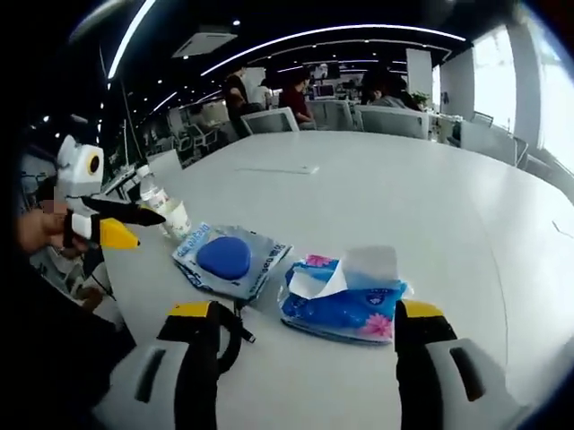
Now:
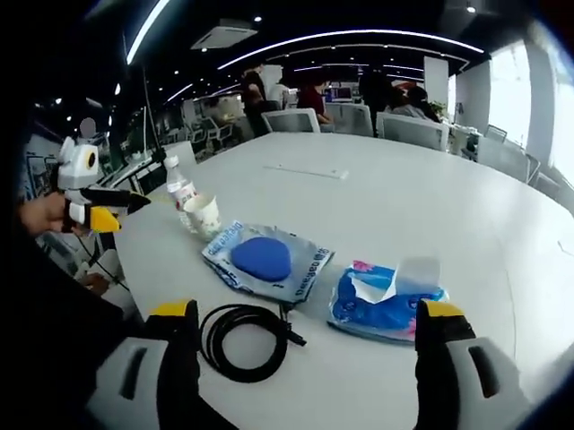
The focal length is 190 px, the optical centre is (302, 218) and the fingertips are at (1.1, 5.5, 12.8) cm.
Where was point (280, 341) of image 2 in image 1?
[233, 339]
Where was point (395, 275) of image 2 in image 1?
[341, 267]
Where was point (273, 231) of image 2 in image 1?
[235, 230]
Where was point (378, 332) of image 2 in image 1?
[332, 331]
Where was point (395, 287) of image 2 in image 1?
[346, 280]
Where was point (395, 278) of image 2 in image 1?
[340, 270]
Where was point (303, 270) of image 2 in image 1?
[259, 266]
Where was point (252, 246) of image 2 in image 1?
[215, 246]
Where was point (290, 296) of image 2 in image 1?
[245, 293]
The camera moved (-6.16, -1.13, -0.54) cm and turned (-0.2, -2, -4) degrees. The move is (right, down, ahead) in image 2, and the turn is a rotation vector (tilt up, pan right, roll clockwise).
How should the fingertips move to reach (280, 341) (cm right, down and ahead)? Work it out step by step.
Match in image 1: (233, 339)
Lens distortion: too large to triangulate
Depth ≈ 20.0 cm
Right of the camera ≈ -2.8 cm
Down from the camera ≈ 15.4 cm
From the fingertips = (right, down, depth) − fingertips = (-2.8, 15.4, 20.0) − (1.1, 5.5, 12.8) = (-3.9, 9.9, 7.2) cm
Is that point where the fingertips would close? no
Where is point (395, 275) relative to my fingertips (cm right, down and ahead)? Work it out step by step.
Match in image 1: (341, 267)
Lens distortion: too large to triangulate
Depth ≈ 18.7 cm
Right of the camera ≈ 10.4 cm
Down from the camera ≈ 6.4 cm
From the fingertips = (right, down, depth) − fingertips = (10.4, 6.4, 18.7) − (1.1, 5.5, 12.8) = (9.3, 0.9, 5.9) cm
Is that point where the fingertips would close? no
